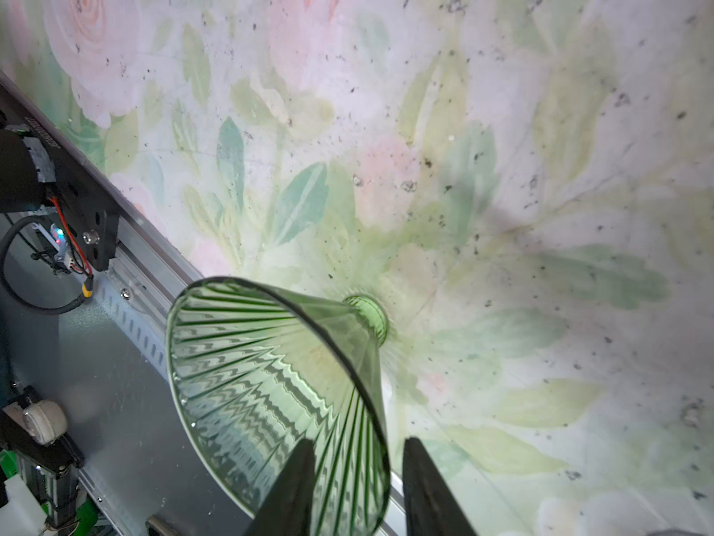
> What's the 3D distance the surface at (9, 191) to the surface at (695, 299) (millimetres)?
415mm
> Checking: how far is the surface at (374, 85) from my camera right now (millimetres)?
135mm
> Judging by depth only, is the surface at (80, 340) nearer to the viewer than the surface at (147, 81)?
nope
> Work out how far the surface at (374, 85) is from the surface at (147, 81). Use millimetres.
158mm
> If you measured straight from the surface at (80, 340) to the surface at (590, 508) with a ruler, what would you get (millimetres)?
482mm
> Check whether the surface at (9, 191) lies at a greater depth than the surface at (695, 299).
yep
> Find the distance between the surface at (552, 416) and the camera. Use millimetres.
131mm
